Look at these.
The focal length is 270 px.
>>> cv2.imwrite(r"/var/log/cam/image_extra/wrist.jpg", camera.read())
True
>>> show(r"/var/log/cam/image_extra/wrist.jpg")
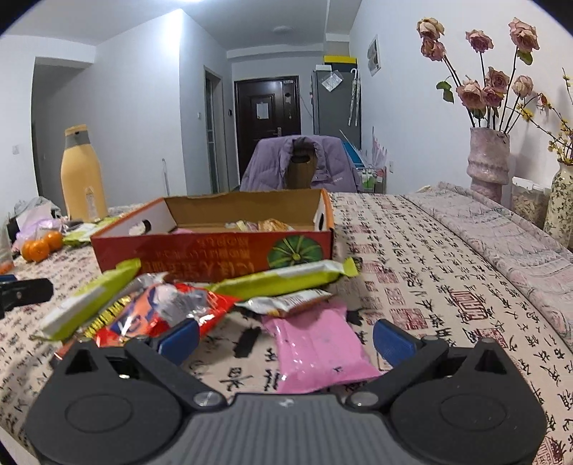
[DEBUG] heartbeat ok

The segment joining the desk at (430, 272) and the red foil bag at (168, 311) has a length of 30.6 cm.
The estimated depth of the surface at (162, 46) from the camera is 200.2 cm.
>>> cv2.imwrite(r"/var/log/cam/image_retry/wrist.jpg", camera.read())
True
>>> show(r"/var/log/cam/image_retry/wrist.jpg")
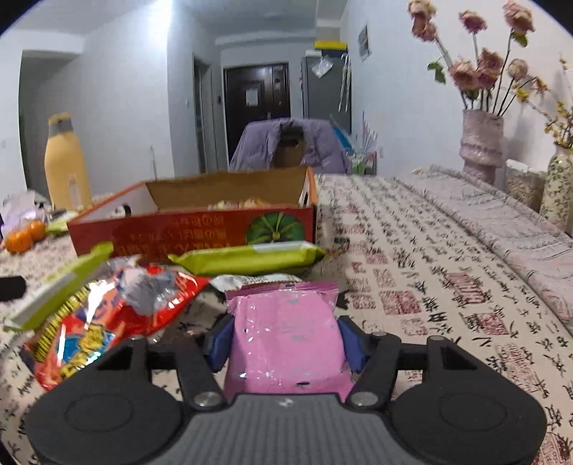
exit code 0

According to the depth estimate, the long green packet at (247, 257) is 20.8 cm from the camera.
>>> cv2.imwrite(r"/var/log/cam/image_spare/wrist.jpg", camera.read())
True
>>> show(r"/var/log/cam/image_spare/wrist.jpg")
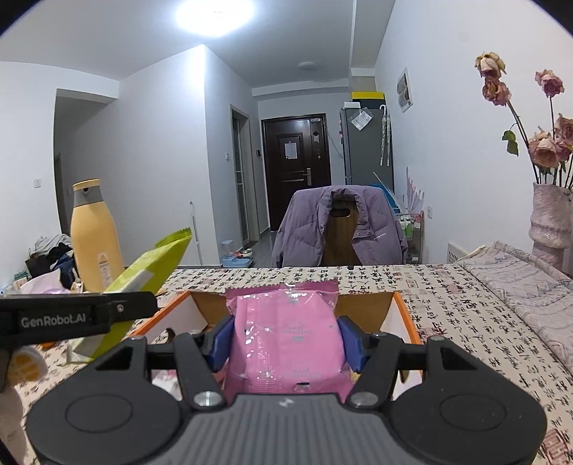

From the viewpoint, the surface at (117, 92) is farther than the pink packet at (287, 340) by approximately 232.7 cm.
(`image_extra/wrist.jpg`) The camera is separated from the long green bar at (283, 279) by 24.4 cm.
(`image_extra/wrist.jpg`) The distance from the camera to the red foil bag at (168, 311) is 18.7 cm.
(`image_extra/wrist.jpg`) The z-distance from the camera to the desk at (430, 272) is 31.4 cm.
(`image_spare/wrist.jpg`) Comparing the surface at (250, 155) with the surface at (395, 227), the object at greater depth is the surface at (250, 155).
